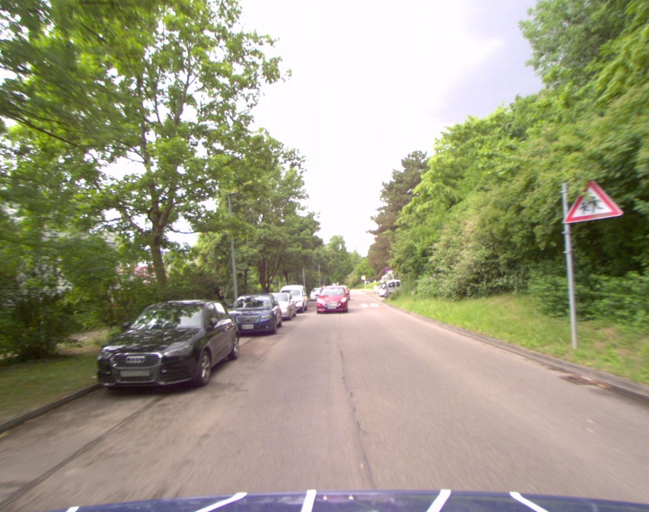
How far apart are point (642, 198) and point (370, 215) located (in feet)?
137

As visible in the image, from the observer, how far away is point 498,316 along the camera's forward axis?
1236 cm

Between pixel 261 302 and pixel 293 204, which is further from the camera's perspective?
pixel 293 204

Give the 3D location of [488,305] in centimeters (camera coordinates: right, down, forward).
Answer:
(611, 186, 1489)

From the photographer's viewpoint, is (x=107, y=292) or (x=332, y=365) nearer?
(x=332, y=365)

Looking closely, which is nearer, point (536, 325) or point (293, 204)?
point (536, 325)

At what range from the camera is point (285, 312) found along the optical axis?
748 inches

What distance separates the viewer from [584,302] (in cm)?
911

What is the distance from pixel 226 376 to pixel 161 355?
2.21 metres

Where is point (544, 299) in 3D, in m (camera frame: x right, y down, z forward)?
(5.21, 1.04, 9.53)

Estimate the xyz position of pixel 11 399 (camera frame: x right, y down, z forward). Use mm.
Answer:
(-4656, 2143, 5589)

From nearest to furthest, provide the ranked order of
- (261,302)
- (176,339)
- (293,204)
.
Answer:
1. (176,339)
2. (261,302)
3. (293,204)

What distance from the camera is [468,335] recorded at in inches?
455

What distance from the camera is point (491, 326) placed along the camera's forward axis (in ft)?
37.4

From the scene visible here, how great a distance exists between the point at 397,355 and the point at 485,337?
287cm

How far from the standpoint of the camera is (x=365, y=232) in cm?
4895

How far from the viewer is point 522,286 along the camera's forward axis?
44.8 feet

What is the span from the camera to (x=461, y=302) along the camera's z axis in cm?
1782

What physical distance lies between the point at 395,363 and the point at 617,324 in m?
4.42

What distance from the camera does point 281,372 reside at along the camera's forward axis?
25.7 ft

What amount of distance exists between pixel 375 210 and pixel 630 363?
145 feet

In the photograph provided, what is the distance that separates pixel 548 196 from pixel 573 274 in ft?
8.64

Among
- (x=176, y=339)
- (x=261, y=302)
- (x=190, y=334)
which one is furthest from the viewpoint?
(x=261, y=302)
